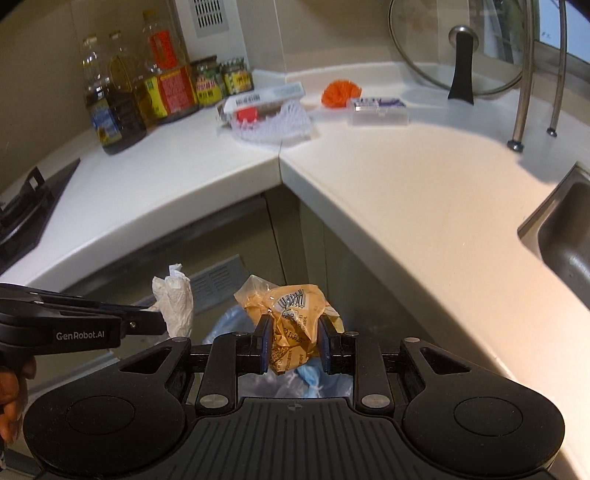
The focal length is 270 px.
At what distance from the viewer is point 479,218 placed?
0.199 m

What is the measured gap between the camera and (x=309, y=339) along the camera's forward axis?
13.7cm

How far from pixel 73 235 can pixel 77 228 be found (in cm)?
1.4

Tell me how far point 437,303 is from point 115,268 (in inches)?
14.10

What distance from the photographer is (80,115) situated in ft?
1.730

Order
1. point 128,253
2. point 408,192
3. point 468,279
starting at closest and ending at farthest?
point 468,279 → point 408,192 → point 128,253

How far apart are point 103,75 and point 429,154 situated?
596 millimetres

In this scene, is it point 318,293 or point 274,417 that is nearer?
point 274,417

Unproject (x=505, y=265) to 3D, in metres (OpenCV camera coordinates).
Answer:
(0.158, 0.007, 0.161)

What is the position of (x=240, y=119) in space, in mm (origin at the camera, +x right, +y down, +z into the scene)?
(-76, -194, 356)

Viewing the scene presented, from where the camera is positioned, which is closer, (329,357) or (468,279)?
(329,357)

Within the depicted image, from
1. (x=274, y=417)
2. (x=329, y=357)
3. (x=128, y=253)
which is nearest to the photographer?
(x=274, y=417)

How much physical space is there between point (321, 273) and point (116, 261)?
0.300m

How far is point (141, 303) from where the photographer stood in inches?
14.35

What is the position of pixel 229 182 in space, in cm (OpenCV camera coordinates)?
(-7.3, -8.3, 30.0)

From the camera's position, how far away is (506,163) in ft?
0.852

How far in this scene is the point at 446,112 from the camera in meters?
0.388

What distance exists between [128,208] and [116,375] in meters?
0.288

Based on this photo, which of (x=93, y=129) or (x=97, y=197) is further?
(x=93, y=129)

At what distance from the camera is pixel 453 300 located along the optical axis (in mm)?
152

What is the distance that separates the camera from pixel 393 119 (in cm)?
33.8

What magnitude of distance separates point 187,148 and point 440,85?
0.586 metres

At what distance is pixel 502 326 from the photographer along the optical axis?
131mm
